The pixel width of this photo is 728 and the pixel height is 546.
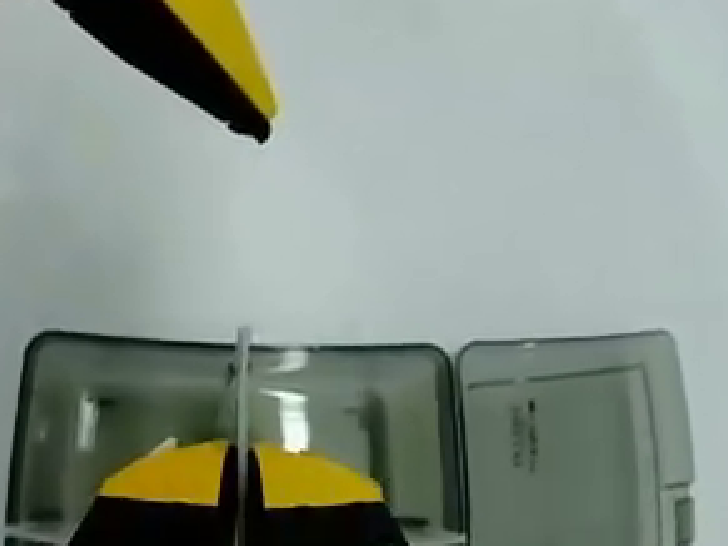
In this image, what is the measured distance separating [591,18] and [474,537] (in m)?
0.36

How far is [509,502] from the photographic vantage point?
15.6 centimetres

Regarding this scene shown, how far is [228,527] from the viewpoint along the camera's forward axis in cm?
7.8

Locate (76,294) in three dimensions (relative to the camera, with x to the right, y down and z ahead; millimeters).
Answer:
(-101, 10, 168)

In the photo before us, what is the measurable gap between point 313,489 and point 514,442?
95 mm

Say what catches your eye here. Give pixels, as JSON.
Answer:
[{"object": "thin clear divider", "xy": [241, 376]}]

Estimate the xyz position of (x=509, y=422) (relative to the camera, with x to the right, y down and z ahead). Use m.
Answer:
(0.049, 0.049, 0.166)

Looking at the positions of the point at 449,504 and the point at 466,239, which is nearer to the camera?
the point at 449,504

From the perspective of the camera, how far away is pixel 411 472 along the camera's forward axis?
0.537 feet

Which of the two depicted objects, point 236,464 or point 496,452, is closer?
point 236,464

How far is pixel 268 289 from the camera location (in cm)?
19.1

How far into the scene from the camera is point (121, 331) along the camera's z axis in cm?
16.8

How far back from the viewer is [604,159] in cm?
27.8

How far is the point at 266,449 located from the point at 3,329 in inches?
4.60

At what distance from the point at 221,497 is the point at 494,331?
0.15 m

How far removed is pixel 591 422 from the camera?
0.18 meters

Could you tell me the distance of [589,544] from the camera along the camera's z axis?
160mm

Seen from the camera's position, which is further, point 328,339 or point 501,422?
point 328,339
